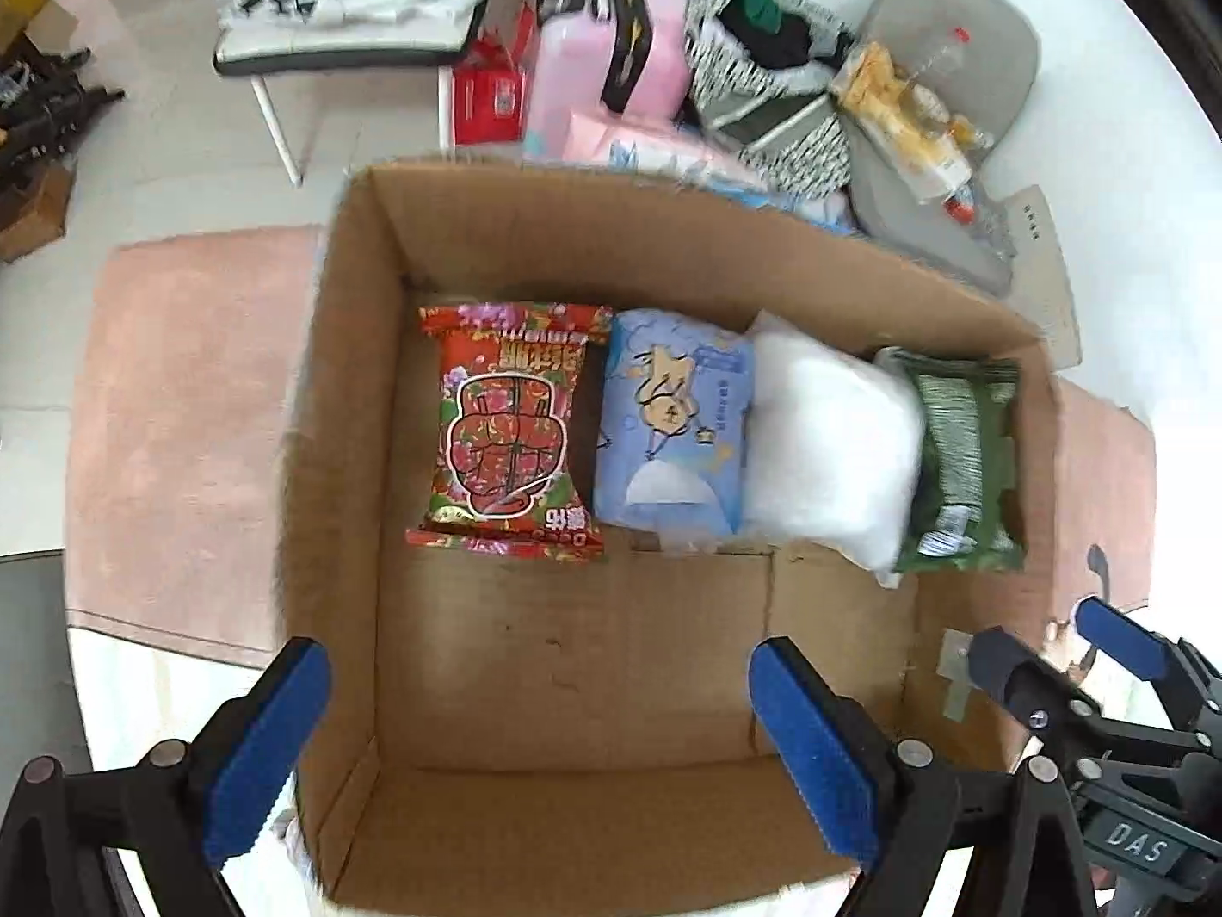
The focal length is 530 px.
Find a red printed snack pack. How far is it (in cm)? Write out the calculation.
Position in the image: (508, 437)
Edges: (503, 555), (514, 303)
Apparent size = √((514 - 503)² + (555 - 303)²) = 252 px
Physical size ≈ 10.9 cm
Depth = focal length × physical size / apparent size = 530 × 10.9 / 252 = 22.9 cm
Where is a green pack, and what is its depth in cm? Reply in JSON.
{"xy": [964, 463], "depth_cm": 20.1}
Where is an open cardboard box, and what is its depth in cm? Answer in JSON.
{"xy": [354, 437], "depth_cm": 18.9}
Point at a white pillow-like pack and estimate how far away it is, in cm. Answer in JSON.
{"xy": [827, 437], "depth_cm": 21.2}
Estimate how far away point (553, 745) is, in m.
0.249
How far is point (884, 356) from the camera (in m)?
0.235
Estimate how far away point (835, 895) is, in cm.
28.7
